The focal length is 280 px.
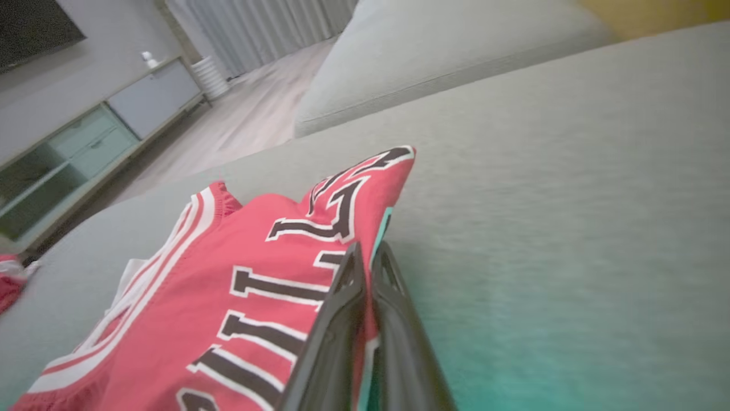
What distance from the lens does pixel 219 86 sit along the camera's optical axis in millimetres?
2876

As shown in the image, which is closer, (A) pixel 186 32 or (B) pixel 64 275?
(B) pixel 64 275

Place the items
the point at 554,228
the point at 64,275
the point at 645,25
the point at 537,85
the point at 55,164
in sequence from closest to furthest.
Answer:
the point at 554,228
the point at 537,85
the point at 64,275
the point at 645,25
the point at 55,164

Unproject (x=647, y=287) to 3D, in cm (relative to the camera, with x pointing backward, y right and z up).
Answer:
(-10.8, 11.2, -2.3)

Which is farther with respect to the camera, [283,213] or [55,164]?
[55,164]

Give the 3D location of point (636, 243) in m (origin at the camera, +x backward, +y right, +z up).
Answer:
(-0.120, 0.119, -0.006)

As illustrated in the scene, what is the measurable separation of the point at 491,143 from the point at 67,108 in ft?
9.42

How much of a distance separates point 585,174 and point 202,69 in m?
3.47

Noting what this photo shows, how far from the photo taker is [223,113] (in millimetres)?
2343

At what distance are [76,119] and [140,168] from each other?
20.13 inches

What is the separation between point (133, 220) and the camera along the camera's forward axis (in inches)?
14.14

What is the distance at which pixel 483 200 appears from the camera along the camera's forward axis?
164 millimetres

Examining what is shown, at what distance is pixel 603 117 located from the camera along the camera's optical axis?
0.593 feet

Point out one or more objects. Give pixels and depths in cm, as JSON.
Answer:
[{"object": "red cloth", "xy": [228, 286], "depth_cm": 13.0}]

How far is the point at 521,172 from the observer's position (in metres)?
0.17

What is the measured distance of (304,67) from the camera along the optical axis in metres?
2.47

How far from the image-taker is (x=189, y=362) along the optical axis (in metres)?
0.11

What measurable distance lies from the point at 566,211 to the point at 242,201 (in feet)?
0.82
